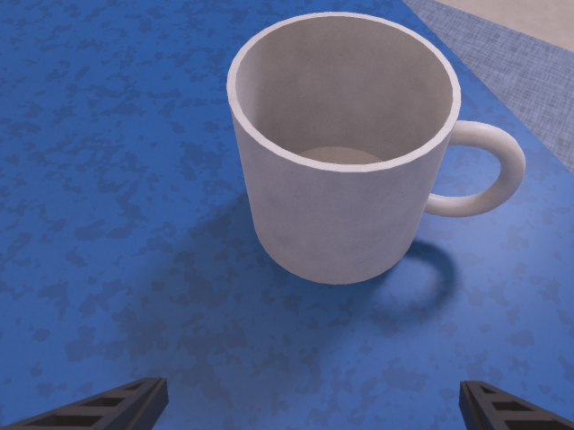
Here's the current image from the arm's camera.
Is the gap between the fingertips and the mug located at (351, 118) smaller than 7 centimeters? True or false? False.
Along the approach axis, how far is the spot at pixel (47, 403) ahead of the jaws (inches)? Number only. 2.5
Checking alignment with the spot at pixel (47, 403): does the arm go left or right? left
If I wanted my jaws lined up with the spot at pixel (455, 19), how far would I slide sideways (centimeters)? 8.5 right
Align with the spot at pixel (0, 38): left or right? left
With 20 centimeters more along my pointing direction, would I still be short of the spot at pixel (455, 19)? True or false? True.
